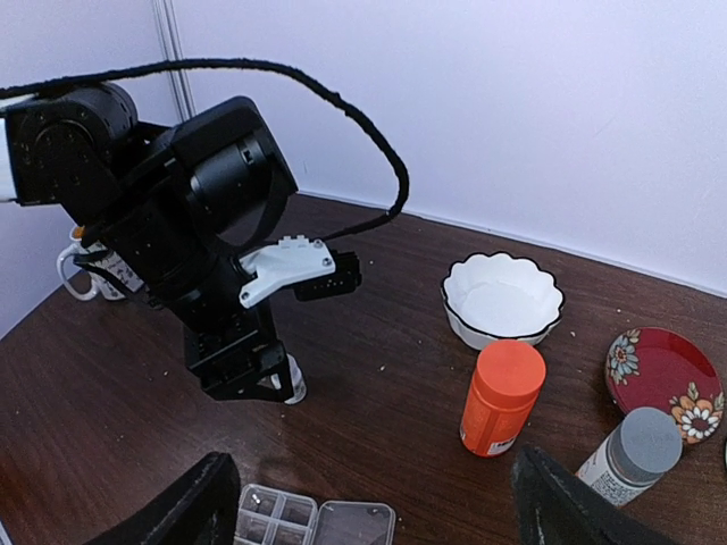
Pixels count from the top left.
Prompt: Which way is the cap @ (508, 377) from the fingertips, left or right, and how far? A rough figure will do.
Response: right by 4 in

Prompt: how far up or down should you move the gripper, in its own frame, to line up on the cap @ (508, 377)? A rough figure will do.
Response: down by 3 in

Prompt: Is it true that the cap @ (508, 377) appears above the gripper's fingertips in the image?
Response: yes

